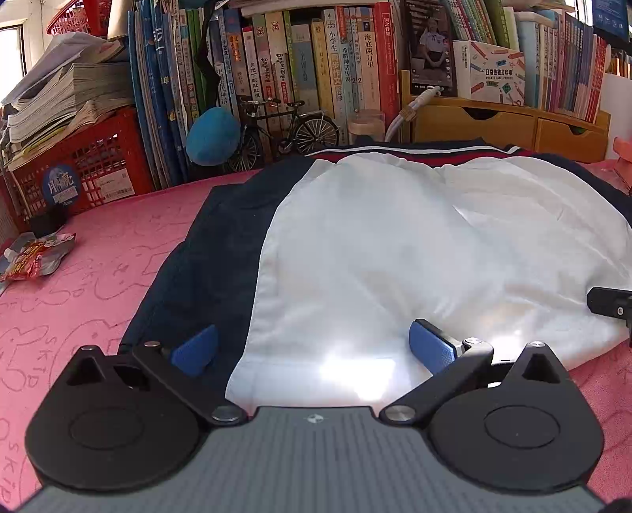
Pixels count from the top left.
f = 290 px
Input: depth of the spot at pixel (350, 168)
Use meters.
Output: about 0.248 metres
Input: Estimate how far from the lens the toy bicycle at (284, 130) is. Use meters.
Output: about 0.386 metres
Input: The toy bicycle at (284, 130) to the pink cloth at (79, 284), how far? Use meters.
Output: about 0.323 metres
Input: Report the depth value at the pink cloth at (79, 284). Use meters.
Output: about 0.219 metres
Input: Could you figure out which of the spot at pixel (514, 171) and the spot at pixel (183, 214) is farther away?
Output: the spot at pixel (183, 214)
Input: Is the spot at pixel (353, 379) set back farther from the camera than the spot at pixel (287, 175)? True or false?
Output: false
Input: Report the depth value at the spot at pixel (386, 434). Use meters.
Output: about 0.052 metres
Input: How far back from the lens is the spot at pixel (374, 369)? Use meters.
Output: about 0.126 metres
